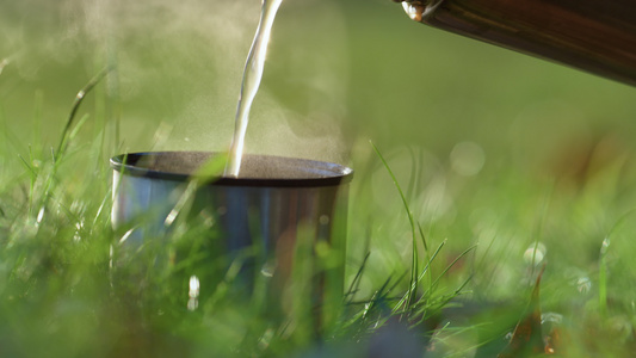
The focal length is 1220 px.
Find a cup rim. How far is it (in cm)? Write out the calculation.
Location: (308, 168)
Endpoints: (110, 161), (351, 176)
Size in the image = sqrt((351 - 110)**2 + (176 - 161)**2) = 241 px
True size ~ 7.9 cm
Distance from the camera = focal length * true size / size in the image = 1220 * 7.9 / 241 = 40.0 cm
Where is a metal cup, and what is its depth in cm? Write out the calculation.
Location: (249, 218)
Endpoints: (113, 171), (343, 250)
Size in the image = sqrt((343 - 113)**2 + (250 - 171)**2) = 243 px
True size ~ 7.4 cm
Distance from the camera = focal length * true size / size in the image = 1220 * 7.4 / 243 = 37.2 cm
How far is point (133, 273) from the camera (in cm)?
36.2
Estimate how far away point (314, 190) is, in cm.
37.6
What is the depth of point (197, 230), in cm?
36.1
